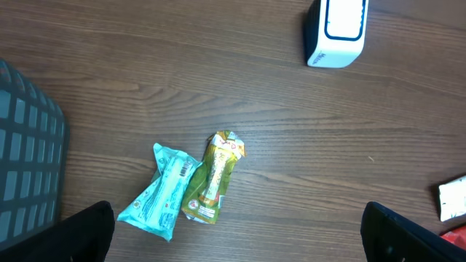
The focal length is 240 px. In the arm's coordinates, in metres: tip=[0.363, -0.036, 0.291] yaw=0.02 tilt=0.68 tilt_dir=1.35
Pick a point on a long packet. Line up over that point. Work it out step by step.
Long packet: pixel (206, 191)
Spot straight below the gripper: (199, 189)
Error right in the picture ≈ 0.010 m
Error up in the picture ≈ -0.003 m
Picture right, in the arm's axes = (cos(yaw), sin(yaw)) = (cos(0.02), sin(0.02)) = (1.000, 0.020)
Picture up, in the arm's axes = (-sin(yaw), cos(yaw)) = (-0.020, 1.000)
Move = error right · picture right + error up · picture up = 0.010 · (1.000, 0.020) + (-0.003) · (-0.020, 1.000) = (0.010, -0.003) m
New position = tip + move = (0.363, -0.036) + (0.010, -0.003) = (0.373, -0.039) m
Length of the move = √(0.010² + (-0.003)²) = 0.010 m
Lined up before the move (within 0.02 m)? 0.010 < 0.02, so yes
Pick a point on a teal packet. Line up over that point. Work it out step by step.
Teal packet: pixel (151, 213)
Spot straight below the gripper: (199, 189)
Error right in the picture ≈ -0.068 m
Error up in the picture ≈ -0.034 m
Picture right, in the arm's axes = (cos(yaw), sin(yaw)) = (cos(0.02), sin(0.02)) = (1.000, 0.020)
Picture up, in the arm's axes = (-sin(yaw), cos(yaw)) = (-0.020, 1.000)
Move = error right · picture right + error up · picture up = -0.068 · (1.000, 0.020) + (-0.034) · (-0.020, 1.000) = (-0.067, -0.035) m
New position = tip + move = (0.363, -0.036) + (-0.067, -0.035) = (0.296, -0.071) m
Length of the move = √((-0.067)² + (-0.035)²) = 0.076 m
Lined up before the move (within 0.02 m)? 0.076 ≥ 0.02, so no
